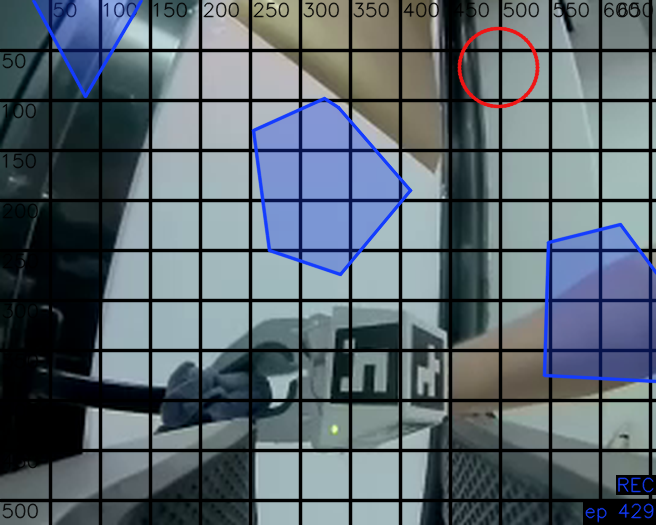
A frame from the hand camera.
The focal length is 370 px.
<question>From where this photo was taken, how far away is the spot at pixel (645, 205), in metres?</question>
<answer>Roughly 1.030 m from the viewpoint.</answer>
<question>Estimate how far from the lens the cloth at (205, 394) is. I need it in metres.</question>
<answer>Estimated at 0.265 m.</answer>
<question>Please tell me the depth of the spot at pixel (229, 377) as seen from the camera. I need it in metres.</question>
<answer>About 0.283 m.</answer>
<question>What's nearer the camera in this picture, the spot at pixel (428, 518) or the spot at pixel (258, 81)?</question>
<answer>It looks like the spot at pixel (258, 81) is nearer.</answer>
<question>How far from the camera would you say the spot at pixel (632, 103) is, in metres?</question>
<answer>About 1.105 m from the camera.</answer>
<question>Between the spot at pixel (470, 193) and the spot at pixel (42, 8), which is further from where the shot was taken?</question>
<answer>Looks like the spot at pixel (470, 193).</answer>
